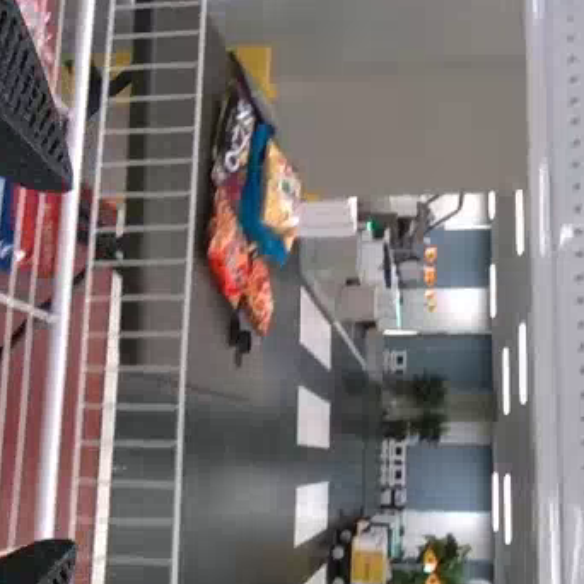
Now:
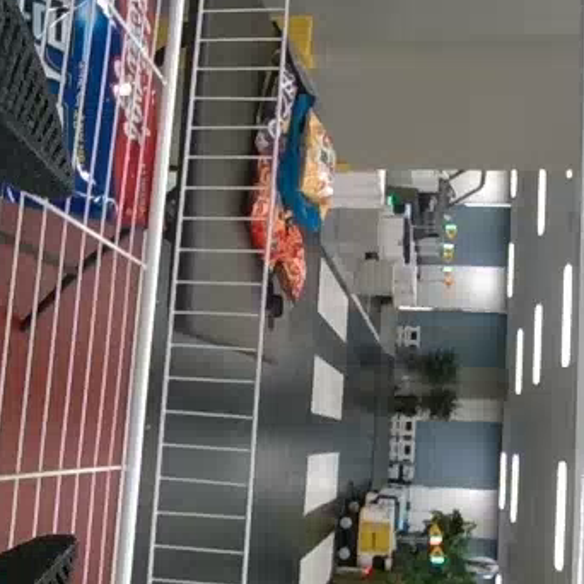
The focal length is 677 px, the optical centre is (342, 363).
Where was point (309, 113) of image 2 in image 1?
[269, 143]
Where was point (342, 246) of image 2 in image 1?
[322, 273]
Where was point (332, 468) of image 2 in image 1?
[321, 498]
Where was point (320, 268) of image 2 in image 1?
[300, 298]
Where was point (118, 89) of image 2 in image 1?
hidden
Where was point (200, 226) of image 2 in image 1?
[151, 264]
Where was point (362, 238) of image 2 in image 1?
[342, 264]
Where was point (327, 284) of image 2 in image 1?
[307, 313]
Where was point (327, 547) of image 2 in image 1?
[319, 579]
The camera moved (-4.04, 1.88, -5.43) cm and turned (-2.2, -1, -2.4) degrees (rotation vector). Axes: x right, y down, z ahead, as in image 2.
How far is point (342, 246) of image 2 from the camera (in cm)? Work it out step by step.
Same point in image 1: (322, 273)
Lens distortion: small
Corrected for the turn = (322, 273) rotated by (2.2, 1, 2.4) degrees = (338, 246)
Shift in x = 338 - 342 = -4 px, too small to triangulate
Depth by eye ≈ 652.1 cm
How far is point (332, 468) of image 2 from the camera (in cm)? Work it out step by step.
Same point in image 1: (321, 498)
Lens distortion: small
Corrected for the turn = (321, 498) rotated by (2.2, 1, 2.4) degrees = (328, 470)
Shift in x = 328 - 332 = -4 px, too small to triangulate
Depth by eye ≈ 693.2 cm
